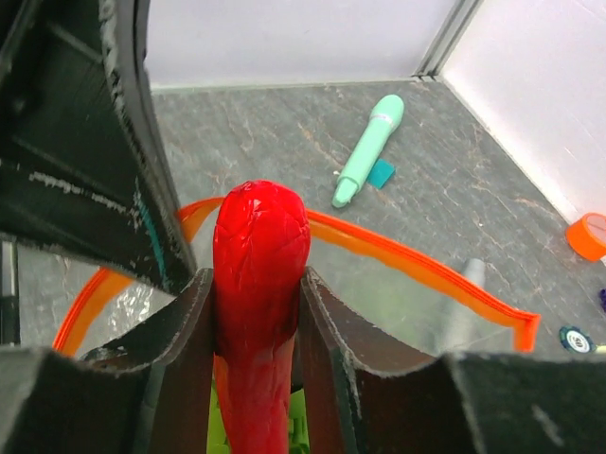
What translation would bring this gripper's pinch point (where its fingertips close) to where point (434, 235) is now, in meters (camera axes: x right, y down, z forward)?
(0.181, -0.007, 0.388)

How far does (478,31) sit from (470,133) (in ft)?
0.638

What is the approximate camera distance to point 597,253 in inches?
22.79

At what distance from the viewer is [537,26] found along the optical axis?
65.5 centimetres

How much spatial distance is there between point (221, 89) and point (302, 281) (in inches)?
21.04

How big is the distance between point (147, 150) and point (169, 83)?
22.52 inches

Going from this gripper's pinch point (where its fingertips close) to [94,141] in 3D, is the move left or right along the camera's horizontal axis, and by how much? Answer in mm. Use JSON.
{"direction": "left", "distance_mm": 44}

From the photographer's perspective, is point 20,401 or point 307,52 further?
point 307,52

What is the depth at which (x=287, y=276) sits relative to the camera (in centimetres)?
12.3

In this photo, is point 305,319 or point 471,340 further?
point 471,340

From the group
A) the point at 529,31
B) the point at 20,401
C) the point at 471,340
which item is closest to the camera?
the point at 20,401

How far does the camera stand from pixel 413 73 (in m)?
0.849

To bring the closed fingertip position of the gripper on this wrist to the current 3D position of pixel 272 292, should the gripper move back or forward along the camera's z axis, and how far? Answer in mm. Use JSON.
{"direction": "back", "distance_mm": 27}

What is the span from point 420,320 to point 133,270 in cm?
37.2

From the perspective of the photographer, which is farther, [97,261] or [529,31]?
[529,31]

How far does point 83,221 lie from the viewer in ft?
0.419

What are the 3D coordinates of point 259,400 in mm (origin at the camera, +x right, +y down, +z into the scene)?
(-15, 59, 137)

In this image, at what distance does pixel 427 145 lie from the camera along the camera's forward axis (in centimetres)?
64.9

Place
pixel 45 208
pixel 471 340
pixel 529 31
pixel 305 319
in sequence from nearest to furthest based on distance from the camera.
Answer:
1. pixel 305 319
2. pixel 45 208
3. pixel 471 340
4. pixel 529 31

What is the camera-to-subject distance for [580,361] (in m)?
0.036

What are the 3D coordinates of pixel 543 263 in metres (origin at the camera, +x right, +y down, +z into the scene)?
(0.311, 0.047, 0.563)

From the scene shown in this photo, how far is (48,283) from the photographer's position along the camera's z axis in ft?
1.175

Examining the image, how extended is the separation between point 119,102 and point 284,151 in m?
0.450

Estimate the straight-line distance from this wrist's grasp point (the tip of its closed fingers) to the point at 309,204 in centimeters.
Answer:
36.2

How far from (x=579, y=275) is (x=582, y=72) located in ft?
0.936

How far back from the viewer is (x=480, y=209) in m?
0.593

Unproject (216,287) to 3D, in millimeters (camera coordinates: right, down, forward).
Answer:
(-26, 18, 121)
